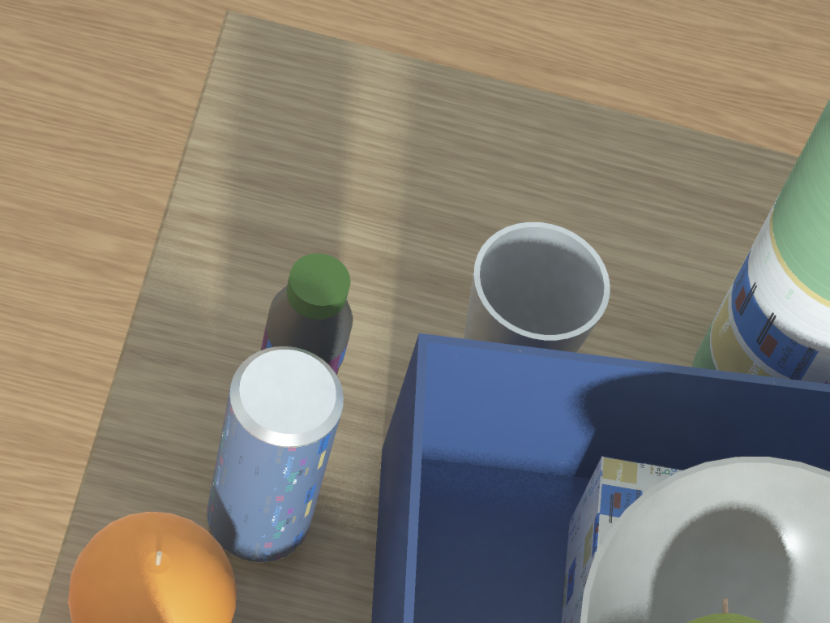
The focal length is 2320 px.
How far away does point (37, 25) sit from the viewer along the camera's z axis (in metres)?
2.295

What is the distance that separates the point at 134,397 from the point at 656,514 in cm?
29.4

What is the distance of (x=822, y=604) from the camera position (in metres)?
1.103

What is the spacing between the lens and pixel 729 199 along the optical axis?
1.340 metres

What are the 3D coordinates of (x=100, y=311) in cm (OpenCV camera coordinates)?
(-29.0, 0.0, 213.9)

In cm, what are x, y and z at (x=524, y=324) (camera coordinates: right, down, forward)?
(5.9, 0.7, 124.5)

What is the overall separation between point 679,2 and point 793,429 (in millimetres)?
1334

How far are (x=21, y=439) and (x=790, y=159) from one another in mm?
921

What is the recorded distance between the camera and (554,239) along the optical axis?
3.900 feet

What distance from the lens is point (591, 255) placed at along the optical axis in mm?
1180

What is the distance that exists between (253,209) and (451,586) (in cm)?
24.6

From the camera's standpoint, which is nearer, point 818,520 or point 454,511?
point 818,520

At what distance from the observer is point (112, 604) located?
42.47 inches

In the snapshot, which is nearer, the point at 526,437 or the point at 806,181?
the point at 806,181

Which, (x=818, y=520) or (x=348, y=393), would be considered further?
(x=348, y=393)

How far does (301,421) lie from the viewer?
3.499 feet

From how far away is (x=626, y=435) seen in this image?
1.185 m

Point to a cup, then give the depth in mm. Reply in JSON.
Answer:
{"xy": [536, 289], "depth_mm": 1221}
